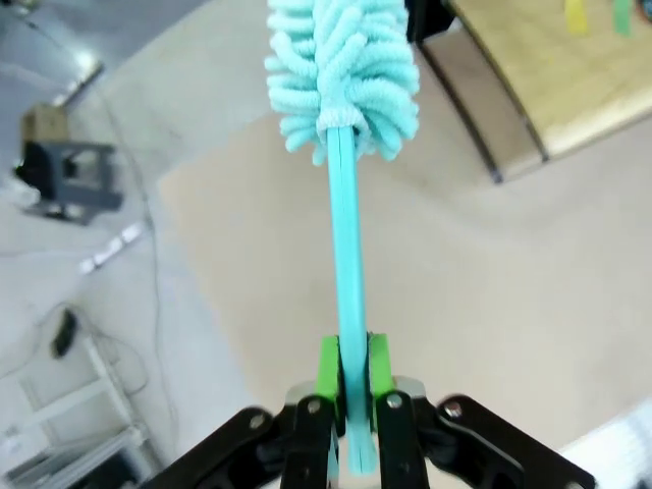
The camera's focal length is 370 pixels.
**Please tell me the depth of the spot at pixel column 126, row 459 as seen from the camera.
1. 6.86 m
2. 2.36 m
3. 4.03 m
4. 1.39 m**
4

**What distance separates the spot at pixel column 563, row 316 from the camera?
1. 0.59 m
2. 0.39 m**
2

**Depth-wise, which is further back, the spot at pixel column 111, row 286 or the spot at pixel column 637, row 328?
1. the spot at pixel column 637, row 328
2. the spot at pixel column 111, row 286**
2

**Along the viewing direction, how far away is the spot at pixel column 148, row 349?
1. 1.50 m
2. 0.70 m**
1

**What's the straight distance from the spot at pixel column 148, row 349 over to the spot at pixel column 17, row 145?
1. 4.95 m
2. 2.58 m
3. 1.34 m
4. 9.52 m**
3

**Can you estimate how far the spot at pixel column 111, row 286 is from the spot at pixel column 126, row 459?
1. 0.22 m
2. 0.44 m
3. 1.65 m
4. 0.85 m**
4

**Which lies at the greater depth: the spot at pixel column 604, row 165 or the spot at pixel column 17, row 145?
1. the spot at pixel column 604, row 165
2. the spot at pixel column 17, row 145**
2

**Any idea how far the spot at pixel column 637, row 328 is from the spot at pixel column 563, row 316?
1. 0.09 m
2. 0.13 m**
2

